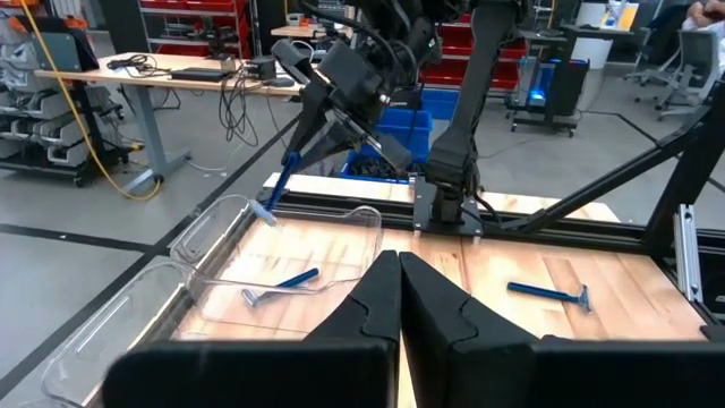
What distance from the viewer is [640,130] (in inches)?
152.96

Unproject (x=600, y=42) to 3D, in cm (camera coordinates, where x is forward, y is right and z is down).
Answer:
(385.3, 250.3, -175.0)

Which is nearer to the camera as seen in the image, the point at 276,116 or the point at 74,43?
the point at 74,43

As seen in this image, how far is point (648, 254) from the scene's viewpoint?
644 millimetres

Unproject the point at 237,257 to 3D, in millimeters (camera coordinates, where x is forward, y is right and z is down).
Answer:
(606, -212, 84)

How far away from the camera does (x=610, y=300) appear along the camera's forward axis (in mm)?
546

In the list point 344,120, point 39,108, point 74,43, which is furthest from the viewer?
point 39,108

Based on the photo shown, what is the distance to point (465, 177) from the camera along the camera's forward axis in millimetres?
622

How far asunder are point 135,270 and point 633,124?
4.874 m

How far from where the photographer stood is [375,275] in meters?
0.086

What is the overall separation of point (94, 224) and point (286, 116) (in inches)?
83.56

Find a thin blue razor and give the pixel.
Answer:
(275,194)

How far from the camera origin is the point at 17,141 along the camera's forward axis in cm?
240.0

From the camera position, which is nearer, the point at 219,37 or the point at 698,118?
the point at 698,118

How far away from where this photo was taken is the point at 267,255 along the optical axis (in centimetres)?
61.4

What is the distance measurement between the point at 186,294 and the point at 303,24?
4601 mm

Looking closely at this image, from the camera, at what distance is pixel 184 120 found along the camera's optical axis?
3.624 m

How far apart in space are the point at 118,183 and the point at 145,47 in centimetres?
288.4
